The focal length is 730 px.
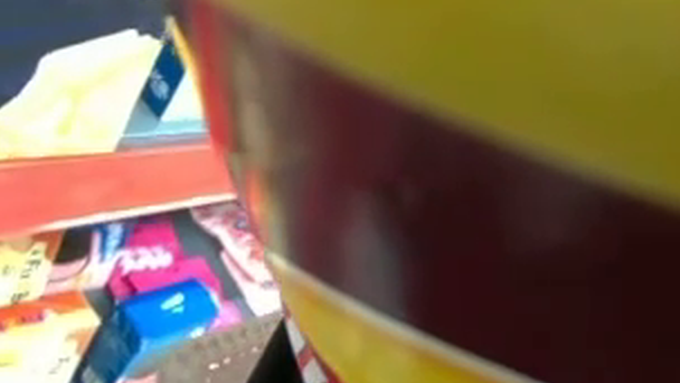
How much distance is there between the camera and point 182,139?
461 millimetres

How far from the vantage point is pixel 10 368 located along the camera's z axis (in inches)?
24.13

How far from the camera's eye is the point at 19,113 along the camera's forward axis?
0.36 m

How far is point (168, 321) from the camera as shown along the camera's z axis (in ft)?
2.38

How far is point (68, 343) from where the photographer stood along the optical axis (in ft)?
2.10

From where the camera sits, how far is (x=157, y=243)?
937mm

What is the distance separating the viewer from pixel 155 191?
17.99 inches

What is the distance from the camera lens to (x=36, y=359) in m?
0.63
